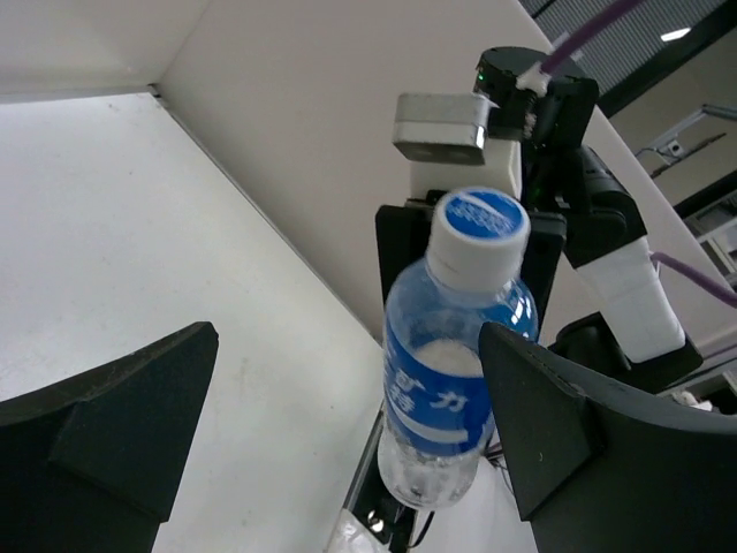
Is the bottle outside the sphere of radius 9 cm centered on the gripper fingertips?
A) Yes
B) No
-> B
Would the gripper need to travel left to come in line with the blue-and-white cap at (479, 233), which stays still?
A) No
B) Yes
-> A
